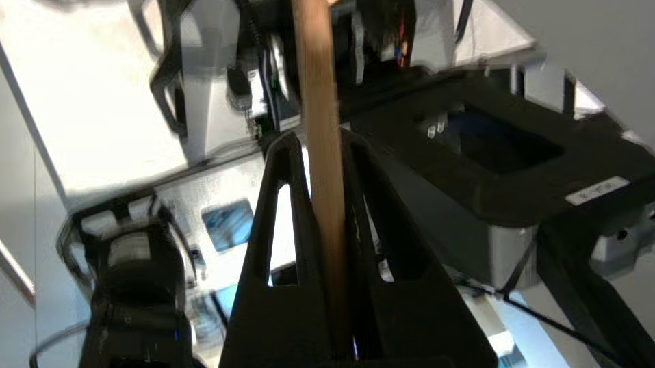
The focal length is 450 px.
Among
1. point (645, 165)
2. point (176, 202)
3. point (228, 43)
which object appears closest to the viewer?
point (645, 165)

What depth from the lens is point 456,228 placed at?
343 millimetres

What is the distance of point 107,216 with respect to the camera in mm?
441

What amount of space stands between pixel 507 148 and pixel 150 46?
738 millimetres

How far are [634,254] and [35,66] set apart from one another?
37.49 inches

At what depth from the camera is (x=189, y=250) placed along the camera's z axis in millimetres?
481

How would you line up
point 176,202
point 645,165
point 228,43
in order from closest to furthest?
1. point 645,165
2. point 176,202
3. point 228,43

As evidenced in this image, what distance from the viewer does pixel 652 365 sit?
10.11 inches

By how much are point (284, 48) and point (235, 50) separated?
11.3cm

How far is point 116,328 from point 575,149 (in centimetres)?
38.9

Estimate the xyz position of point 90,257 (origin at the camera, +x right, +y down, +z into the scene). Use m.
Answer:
(-0.248, 0.077, 0.439)

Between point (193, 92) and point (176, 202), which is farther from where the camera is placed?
point (193, 92)

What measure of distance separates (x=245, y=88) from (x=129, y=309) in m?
0.284

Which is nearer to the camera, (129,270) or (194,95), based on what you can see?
(129,270)

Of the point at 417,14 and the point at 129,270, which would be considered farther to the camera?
the point at 417,14

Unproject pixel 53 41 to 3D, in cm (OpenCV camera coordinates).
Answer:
(-51.9, -26.9, 77.4)

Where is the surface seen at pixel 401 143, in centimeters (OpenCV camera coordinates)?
(6.6, -3.7, 41.9)

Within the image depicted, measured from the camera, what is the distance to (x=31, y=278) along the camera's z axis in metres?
0.640

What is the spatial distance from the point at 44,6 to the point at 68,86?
0.613 feet

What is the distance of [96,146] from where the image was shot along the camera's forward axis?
1.021m

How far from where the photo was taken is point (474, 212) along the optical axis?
0.316 meters

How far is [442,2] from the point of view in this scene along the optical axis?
76.1 cm

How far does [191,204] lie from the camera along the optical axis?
0.465 m
